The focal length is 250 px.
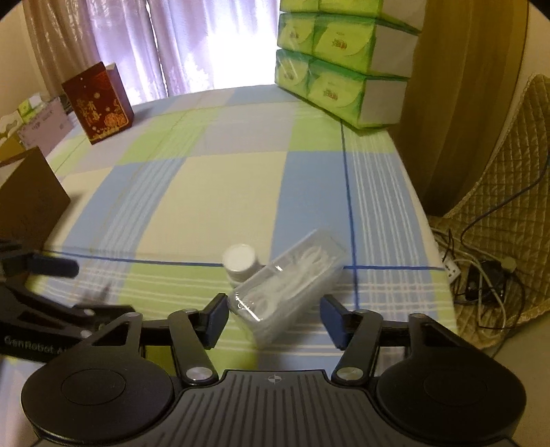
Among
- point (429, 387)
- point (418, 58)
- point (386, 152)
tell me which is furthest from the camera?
point (418, 58)

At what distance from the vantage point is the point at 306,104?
424 millimetres

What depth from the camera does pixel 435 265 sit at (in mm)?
209

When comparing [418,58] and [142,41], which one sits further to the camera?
[142,41]

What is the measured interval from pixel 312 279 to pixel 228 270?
0.059m

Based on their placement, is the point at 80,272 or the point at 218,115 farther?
the point at 218,115

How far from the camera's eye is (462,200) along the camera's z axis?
0.620 metres

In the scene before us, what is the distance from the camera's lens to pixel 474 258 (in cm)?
50.7

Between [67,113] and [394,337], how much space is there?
5.484 ft

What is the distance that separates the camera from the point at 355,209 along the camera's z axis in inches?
10.23

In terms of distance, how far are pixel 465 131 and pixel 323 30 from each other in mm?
517

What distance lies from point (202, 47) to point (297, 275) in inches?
56.97

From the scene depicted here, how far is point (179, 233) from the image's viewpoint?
0.265 m

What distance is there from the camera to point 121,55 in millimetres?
1053

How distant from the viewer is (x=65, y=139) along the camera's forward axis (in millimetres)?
526

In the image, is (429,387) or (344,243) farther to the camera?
(344,243)

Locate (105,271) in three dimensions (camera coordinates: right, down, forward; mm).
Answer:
(-184, 40, 244)

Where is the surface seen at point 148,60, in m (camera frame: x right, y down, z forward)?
(-0.699, -1.014, 1.099)

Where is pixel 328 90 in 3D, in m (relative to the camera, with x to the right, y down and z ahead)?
(0.092, -0.230, 0.351)

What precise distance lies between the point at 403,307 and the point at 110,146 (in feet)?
1.809

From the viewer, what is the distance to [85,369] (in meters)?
0.048

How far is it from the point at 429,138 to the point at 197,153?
607 millimetres

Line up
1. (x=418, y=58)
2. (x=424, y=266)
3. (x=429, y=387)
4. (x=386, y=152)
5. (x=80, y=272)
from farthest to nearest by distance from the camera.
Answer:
(x=418, y=58) → (x=386, y=152) → (x=80, y=272) → (x=424, y=266) → (x=429, y=387)
